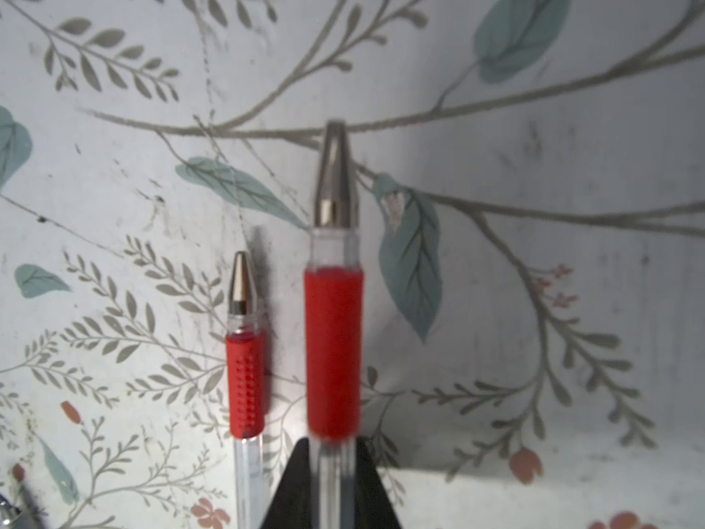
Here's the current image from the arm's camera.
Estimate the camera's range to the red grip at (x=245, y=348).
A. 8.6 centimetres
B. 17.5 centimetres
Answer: A. 8.6 centimetres
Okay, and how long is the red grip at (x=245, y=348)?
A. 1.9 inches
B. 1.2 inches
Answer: B. 1.2 inches
